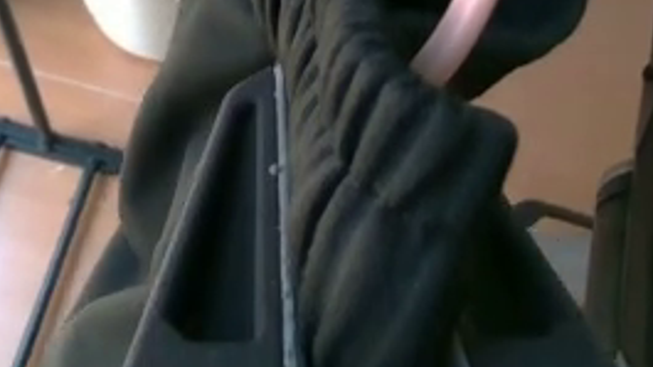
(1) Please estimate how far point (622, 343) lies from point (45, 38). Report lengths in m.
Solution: Approx. 1.22 metres
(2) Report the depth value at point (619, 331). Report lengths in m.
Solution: Approx. 0.46 metres
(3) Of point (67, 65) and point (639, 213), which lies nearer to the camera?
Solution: Point (639, 213)
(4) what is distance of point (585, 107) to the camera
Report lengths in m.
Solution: Approx. 1.48 metres
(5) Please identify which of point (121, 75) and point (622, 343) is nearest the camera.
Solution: Point (622, 343)
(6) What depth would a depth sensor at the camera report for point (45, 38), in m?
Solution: Approx. 1.41 metres
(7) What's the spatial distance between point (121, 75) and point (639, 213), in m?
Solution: Approx. 1.09 metres
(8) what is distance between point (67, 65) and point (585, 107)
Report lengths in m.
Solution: Approx. 0.93 metres
